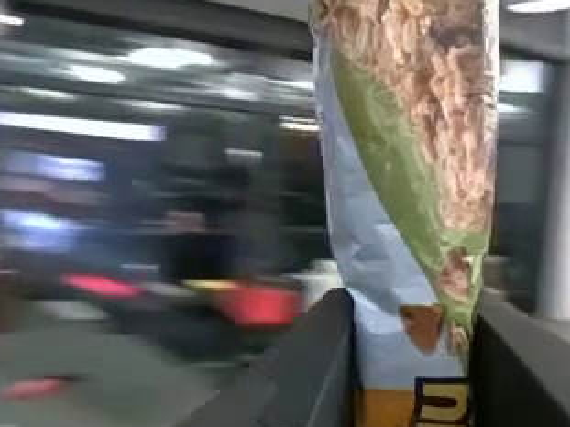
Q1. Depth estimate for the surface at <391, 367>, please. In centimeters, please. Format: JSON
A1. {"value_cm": 8.6}

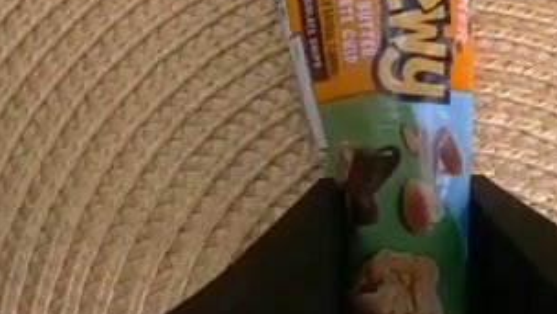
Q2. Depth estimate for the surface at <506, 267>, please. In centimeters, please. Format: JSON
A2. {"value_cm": 7.6}

